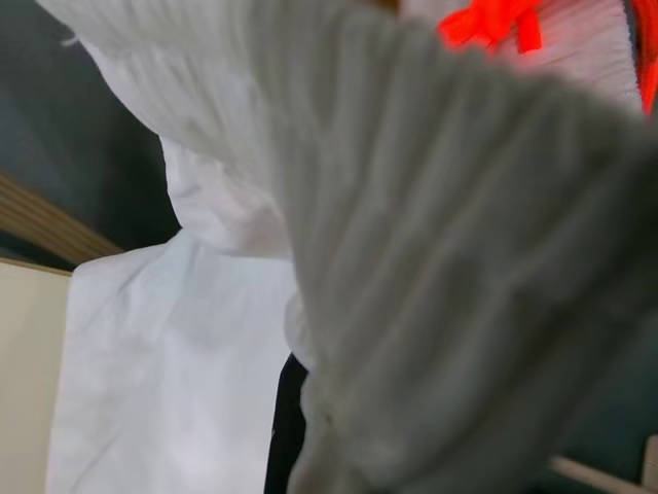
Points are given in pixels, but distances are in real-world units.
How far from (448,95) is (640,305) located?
0.070 m

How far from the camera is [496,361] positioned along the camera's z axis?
0.276 feet

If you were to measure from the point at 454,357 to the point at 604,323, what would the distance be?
3.6 centimetres

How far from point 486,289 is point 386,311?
2.4 cm

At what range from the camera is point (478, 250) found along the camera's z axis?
9.9cm

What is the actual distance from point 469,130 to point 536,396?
0.068 meters

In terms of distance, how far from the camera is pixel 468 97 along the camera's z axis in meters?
0.113

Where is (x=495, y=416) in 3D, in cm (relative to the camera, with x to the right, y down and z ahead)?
(3.3, 3.3, 7.9)

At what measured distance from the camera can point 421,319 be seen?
91 millimetres

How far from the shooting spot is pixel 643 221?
9.1cm

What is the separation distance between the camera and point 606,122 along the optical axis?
0.101 m

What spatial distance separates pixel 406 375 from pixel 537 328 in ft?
0.103

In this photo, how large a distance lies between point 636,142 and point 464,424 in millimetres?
78

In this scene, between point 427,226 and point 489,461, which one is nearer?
point 489,461

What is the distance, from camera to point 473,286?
9.4 cm

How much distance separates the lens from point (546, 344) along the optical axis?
88 mm

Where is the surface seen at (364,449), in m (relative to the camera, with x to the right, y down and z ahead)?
(0.007, 0.037, 0.075)

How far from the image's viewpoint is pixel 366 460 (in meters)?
0.074

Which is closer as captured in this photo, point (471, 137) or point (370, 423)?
point (370, 423)

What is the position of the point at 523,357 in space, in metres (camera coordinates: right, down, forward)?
(0.042, 0.023, 0.086)
